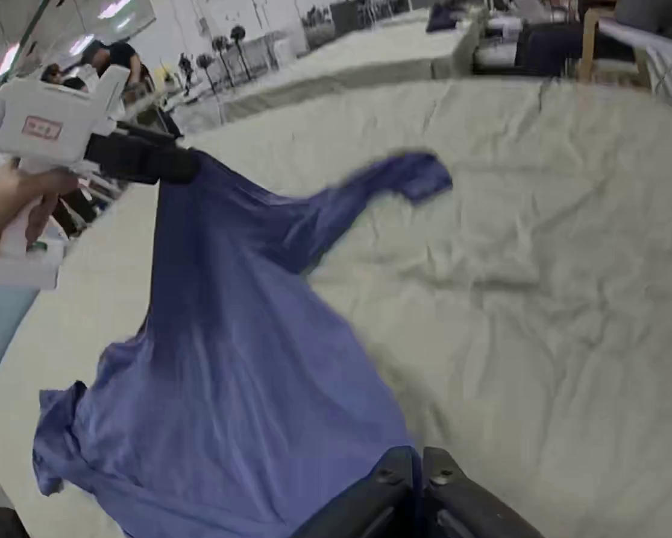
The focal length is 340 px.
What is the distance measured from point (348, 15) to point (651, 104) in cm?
776.6

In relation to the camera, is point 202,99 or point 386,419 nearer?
point 386,419

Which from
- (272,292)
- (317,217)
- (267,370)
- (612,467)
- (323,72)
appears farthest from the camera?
(323,72)

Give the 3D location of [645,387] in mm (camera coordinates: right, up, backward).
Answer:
(239, -91, -178)

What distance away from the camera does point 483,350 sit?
0.261 metres

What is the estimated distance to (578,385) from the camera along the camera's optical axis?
0.207 m

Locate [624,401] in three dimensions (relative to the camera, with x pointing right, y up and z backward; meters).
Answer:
(0.216, -0.100, -0.181)

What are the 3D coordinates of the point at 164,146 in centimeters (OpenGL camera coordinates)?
(-18.3, 12.6, -32.1)

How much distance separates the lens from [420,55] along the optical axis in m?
1.191

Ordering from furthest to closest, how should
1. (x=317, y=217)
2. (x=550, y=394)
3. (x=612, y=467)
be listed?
(x=317, y=217) > (x=550, y=394) > (x=612, y=467)

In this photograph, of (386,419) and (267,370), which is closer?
(386,419)

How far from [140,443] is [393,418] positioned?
285 mm

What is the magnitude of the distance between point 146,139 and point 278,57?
700.3cm

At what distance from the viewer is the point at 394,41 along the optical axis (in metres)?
1.695

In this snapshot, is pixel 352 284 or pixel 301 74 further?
pixel 301 74

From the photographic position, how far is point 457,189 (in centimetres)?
43.0

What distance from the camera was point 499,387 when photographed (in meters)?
0.234

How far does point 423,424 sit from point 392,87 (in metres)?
0.878

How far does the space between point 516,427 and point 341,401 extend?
0.439 ft

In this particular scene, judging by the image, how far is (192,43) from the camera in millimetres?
6284

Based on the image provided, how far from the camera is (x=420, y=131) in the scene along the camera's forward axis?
59.3cm

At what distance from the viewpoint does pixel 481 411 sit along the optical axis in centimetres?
22.7

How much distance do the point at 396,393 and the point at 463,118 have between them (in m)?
0.548
